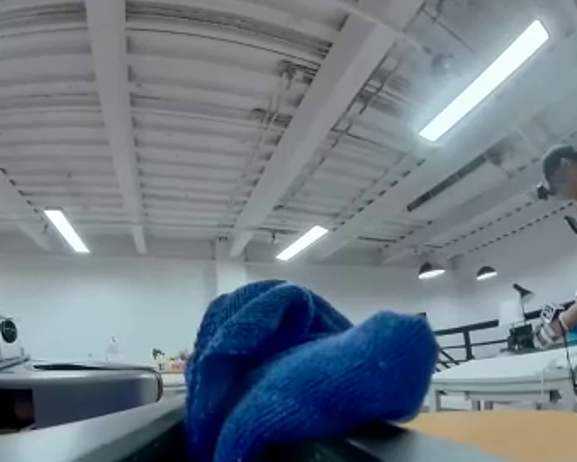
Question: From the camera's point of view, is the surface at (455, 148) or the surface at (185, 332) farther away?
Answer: surface at (185, 332)

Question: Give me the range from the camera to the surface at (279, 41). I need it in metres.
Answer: 1.68

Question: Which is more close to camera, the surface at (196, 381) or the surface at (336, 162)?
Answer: surface at (196, 381)

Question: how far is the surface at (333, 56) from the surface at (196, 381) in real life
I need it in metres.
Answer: 2.16

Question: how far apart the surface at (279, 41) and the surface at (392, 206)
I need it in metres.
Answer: 2.65

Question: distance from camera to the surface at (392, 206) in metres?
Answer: 3.63

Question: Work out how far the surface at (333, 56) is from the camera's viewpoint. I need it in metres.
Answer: 1.74

